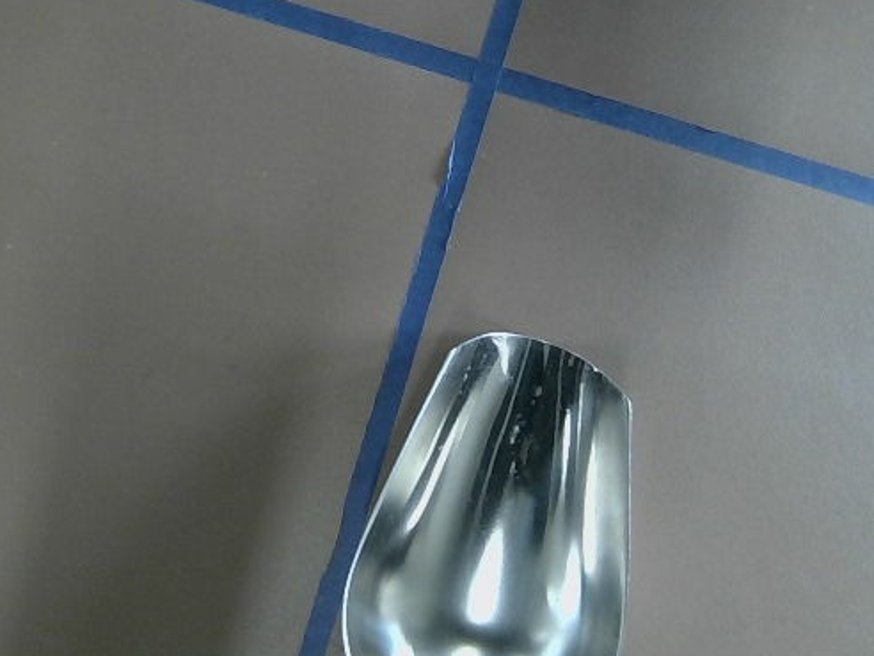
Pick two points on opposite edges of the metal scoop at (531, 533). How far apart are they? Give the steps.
Actual size ≈ 9.9 cm
Edge pixels: (365, 533), (629, 533)
Size in the image = 629 - 365 = 264 px
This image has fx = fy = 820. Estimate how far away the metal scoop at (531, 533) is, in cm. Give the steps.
Depth = focal length × actual size / size in the image = 820 × 9.9 / 264 = 30.8 cm
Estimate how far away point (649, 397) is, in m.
0.325
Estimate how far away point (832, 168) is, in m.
0.324
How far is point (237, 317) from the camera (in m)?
0.320
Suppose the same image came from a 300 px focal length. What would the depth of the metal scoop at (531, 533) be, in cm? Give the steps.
Depth = focal length × actual size / size in the image = 300 × 9.9 / 264 = 11.2 cm
